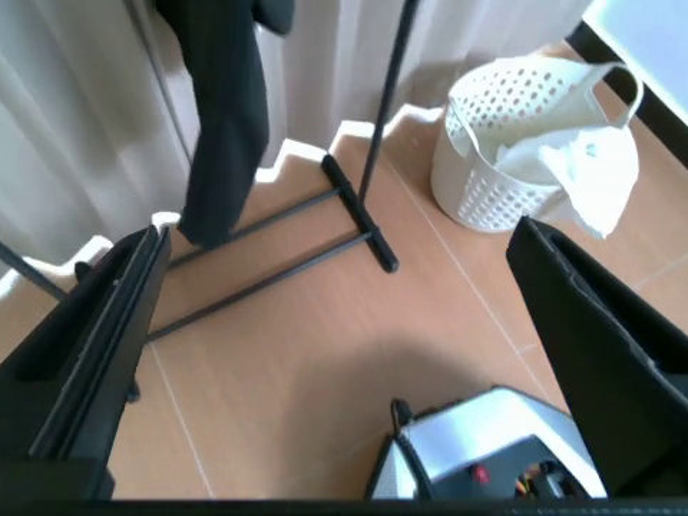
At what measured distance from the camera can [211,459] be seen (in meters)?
1.086

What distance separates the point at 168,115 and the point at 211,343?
57.6 cm

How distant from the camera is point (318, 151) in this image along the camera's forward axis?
141.9 cm

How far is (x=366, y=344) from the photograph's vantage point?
4.049 ft

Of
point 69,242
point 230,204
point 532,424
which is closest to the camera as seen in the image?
point 230,204

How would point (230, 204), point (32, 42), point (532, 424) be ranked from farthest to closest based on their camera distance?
point (532, 424) → point (32, 42) → point (230, 204)

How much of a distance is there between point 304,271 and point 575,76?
2.831 ft

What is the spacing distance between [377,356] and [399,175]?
1.839ft

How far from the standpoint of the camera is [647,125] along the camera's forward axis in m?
1.616

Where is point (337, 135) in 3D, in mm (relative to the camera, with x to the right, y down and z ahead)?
(-23, -389, 1486)

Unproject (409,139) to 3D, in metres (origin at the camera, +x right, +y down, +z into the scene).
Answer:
(0.205, -0.377, 1.508)

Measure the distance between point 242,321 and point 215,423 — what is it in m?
0.264

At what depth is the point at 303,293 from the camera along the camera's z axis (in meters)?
1.270

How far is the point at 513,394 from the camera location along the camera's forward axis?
0.950 m

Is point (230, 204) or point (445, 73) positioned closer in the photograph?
point (230, 204)

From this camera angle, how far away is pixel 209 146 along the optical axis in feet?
1.450

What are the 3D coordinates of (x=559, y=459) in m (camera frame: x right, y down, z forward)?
(0.410, 0.385, 0.919)

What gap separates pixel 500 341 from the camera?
4.163ft

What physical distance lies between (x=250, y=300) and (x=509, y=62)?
918mm

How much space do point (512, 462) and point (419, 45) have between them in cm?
101.8

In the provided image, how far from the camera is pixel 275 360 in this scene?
119.7 cm

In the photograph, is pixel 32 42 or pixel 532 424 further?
pixel 532 424
